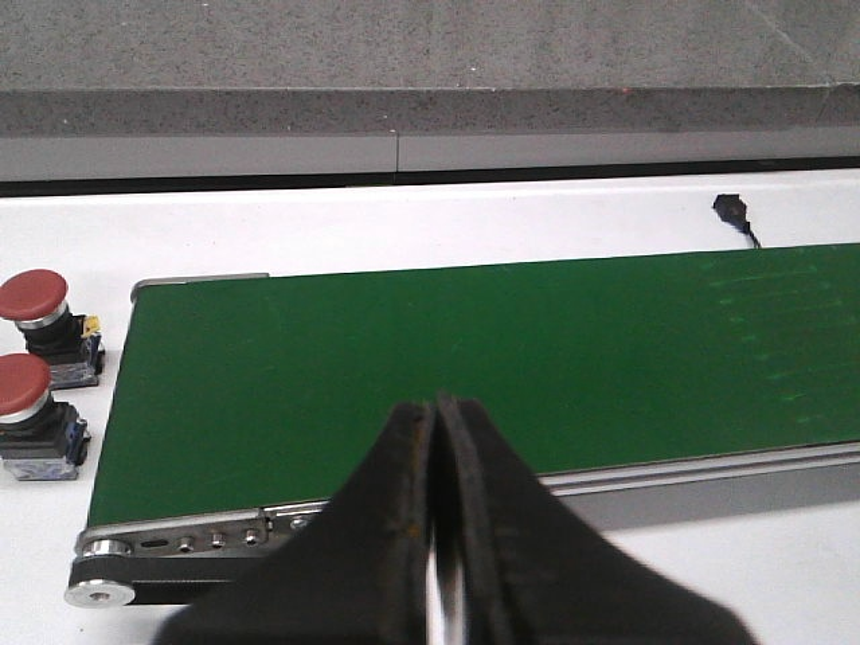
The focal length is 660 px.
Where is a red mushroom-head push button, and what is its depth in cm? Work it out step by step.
Position in the image: (24, 375)
Edge pixels: (25, 354), (25, 419)
Size in pixels = 419 - 354 = 65 px
Real size: about 3.4 cm
Distance = focal length * real size / size in pixels = 660 * 3.4 / 65 = 34.5 cm
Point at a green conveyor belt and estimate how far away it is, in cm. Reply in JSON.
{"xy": [258, 389], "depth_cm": 34.5}
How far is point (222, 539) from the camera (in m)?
0.297
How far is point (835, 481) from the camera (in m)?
0.400
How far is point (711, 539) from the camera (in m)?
0.374
